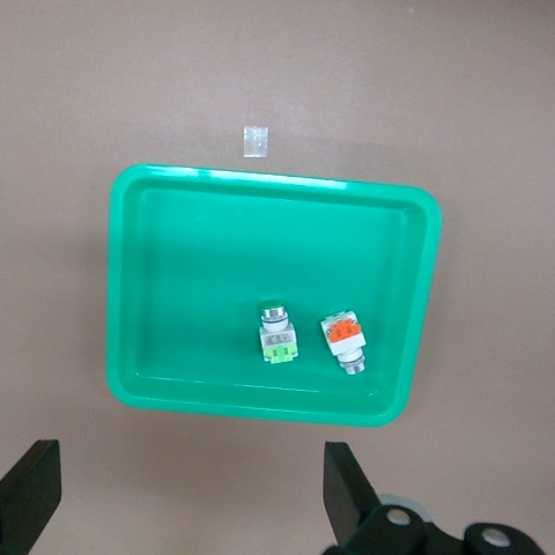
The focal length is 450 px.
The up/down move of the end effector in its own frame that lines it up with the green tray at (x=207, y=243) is 3 inches up.
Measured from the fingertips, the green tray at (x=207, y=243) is 13 inches away.
